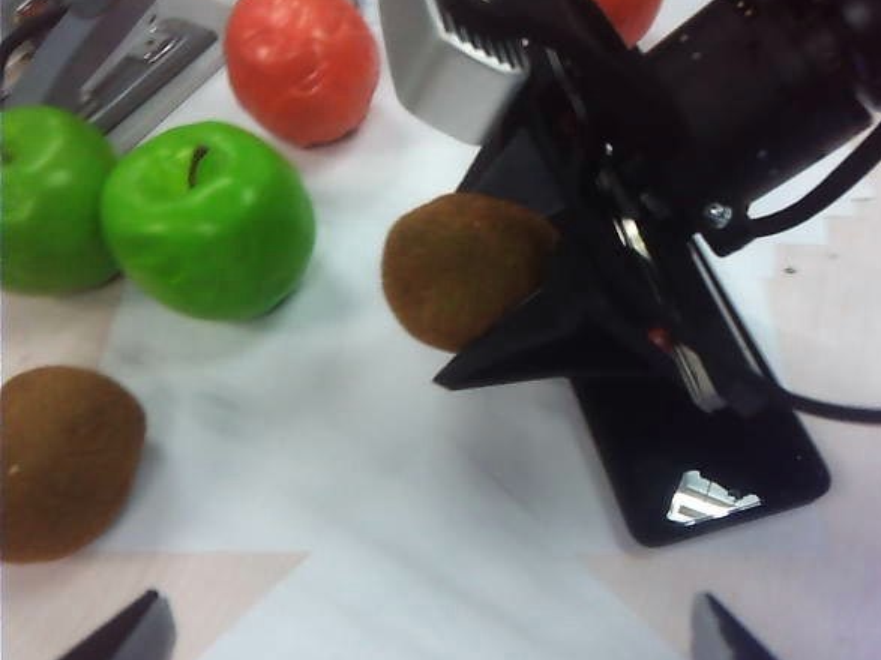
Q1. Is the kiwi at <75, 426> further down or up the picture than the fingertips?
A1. Up.

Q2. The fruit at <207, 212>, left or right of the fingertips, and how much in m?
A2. Left by 0.099 m.

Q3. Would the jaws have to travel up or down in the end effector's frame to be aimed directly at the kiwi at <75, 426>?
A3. Down.

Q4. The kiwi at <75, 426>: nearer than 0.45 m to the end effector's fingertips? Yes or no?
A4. Yes.

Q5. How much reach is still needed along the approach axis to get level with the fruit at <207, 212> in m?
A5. 0.179 m.

